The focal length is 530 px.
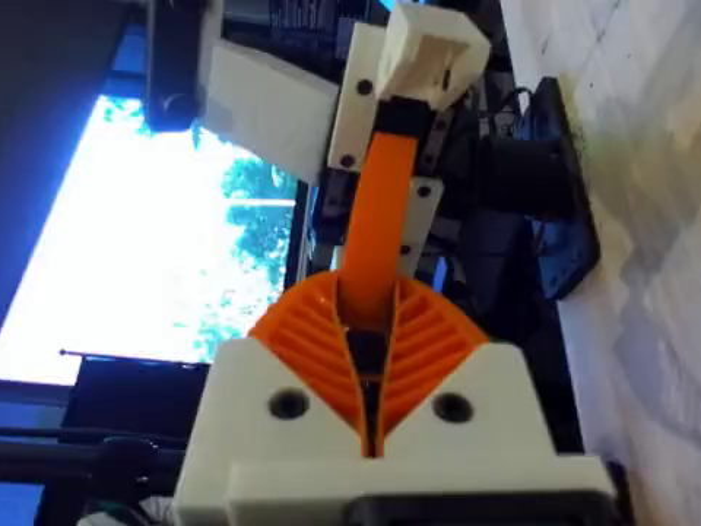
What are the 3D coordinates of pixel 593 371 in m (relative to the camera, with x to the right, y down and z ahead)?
(0.167, 0.075, 0.365)

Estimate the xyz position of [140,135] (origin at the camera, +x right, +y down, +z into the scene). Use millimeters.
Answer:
(-1082, -662, 2759)

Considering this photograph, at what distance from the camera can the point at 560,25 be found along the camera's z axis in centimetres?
46.8

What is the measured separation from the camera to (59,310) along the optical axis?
2.336 metres

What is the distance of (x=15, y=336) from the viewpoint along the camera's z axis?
2247mm

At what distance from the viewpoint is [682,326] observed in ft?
0.932

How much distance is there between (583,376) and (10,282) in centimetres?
249.0

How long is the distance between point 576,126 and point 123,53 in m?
3.168

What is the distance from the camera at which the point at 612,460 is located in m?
0.334

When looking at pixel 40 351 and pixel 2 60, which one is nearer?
pixel 40 351

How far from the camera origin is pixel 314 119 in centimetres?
29.1

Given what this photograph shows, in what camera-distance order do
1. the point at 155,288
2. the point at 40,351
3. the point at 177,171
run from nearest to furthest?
the point at 40,351
the point at 155,288
the point at 177,171

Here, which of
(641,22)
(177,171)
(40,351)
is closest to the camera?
(641,22)

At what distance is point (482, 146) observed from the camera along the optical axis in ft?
1.342

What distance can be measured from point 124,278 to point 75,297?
218 mm

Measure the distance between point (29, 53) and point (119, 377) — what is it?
1960 mm

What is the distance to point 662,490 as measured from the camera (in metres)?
0.289

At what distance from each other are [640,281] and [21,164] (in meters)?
2.819

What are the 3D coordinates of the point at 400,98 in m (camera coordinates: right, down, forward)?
(0.024, -0.078, 0.251)

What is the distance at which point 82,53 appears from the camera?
2840 mm

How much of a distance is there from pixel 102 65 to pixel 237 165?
2.983 ft

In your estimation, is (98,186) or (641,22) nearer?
(641,22)

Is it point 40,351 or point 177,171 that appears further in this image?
point 177,171
